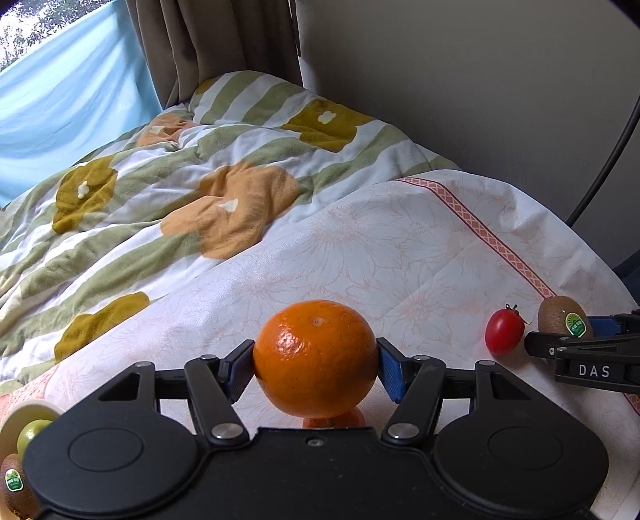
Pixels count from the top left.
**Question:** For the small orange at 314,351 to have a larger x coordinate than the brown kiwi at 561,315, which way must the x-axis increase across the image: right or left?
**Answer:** left

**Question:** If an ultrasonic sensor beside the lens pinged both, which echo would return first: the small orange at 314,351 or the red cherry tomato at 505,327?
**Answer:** the small orange

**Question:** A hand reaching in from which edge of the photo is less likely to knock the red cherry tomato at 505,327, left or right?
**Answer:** left

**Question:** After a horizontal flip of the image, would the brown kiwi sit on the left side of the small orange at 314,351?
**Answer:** yes

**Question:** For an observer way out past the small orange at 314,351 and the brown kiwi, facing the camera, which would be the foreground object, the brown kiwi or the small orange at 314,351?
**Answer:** the brown kiwi

